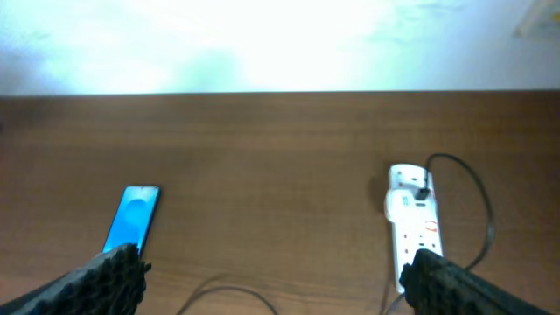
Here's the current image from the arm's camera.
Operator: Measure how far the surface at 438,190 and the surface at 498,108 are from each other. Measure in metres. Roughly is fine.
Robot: 0.23m.
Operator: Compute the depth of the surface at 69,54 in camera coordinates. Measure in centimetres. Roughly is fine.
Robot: 61cm.
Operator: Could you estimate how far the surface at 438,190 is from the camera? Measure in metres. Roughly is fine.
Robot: 0.49m.
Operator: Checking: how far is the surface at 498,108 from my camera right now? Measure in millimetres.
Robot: 556mm.
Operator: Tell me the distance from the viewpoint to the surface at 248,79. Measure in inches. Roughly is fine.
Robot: 24in.
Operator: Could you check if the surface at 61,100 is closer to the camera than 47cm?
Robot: No.
